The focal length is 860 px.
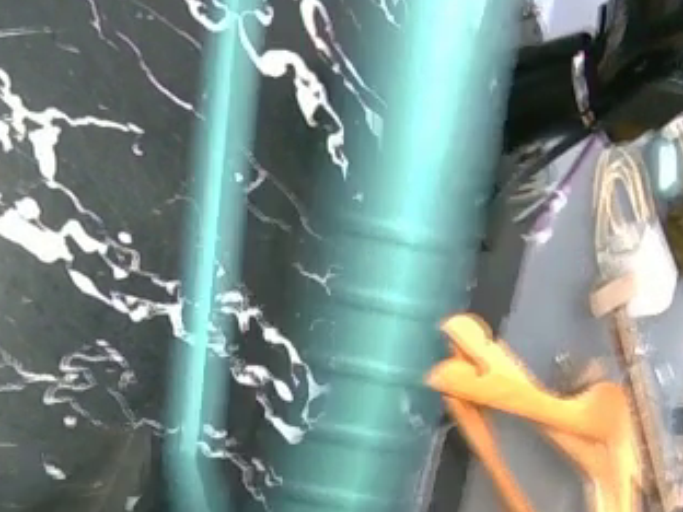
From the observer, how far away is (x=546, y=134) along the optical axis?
22.28 inches

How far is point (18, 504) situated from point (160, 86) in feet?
0.559

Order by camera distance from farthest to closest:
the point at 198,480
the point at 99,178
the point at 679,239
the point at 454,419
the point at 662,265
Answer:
the point at 679,239
the point at 662,265
the point at 454,419
the point at 198,480
the point at 99,178

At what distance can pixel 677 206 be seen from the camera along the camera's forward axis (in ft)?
2.963

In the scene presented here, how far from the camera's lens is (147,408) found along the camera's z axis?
0.313 metres

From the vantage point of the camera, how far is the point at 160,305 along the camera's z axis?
0.326 meters

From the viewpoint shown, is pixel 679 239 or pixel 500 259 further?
pixel 679 239

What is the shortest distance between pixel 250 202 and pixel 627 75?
0.242m

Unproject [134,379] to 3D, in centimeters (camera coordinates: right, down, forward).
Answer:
(-7.7, 4.6, 30.9)

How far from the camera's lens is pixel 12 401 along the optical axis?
0.265 m

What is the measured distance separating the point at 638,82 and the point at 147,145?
11.48 inches

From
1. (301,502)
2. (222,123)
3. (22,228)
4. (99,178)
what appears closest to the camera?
(301,502)

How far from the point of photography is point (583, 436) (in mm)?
608

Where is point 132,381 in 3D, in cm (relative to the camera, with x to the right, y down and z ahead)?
(-7.7, 4.6, 30.8)

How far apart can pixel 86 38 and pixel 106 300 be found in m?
0.096

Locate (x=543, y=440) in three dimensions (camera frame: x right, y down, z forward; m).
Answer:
(0.137, 0.128, 0.604)

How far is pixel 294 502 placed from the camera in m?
0.102

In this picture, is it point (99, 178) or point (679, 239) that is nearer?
point (99, 178)

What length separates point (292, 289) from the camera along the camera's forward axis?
0.396m

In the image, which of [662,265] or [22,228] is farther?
[662,265]

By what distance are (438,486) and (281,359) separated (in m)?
0.152

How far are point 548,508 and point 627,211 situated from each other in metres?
0.298

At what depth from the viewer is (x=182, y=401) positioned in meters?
0.328
